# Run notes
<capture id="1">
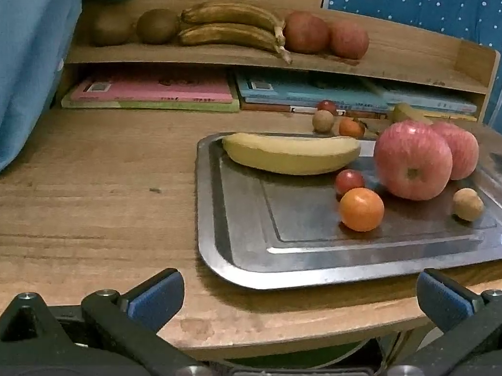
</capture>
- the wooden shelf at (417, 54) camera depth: 61.4 centimetres
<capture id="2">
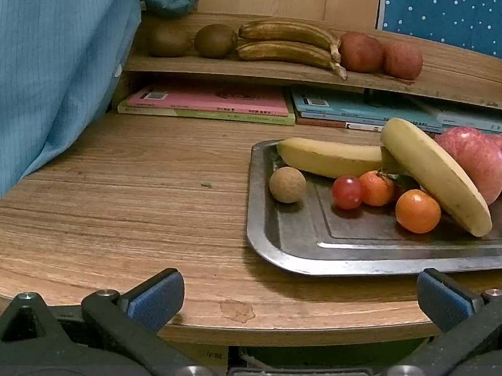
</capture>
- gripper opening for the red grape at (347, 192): 2.2 centimetres
